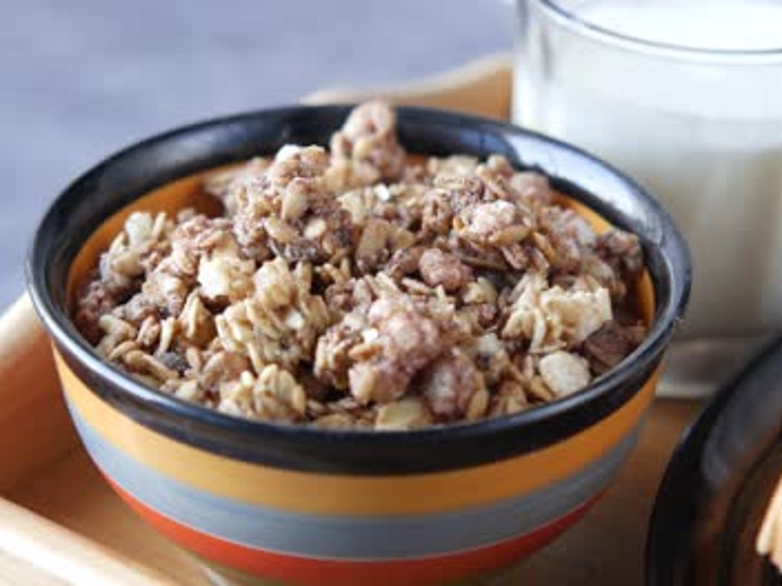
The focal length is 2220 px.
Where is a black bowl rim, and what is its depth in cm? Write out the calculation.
Pixel: (418, 438)
Endpoints: (41, 318), (689, 287)
Size in pixels = sqrt((689 - 41)^2 + (318 - 287)^2) = 649 px
Real size ≈ 12.4 cm
Depth = focal length * real size / size in pixels = 2220 * 12.4 / 649 = 42.4 cm
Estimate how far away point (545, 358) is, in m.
0.42
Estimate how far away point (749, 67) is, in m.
0.50
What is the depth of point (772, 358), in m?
0.49
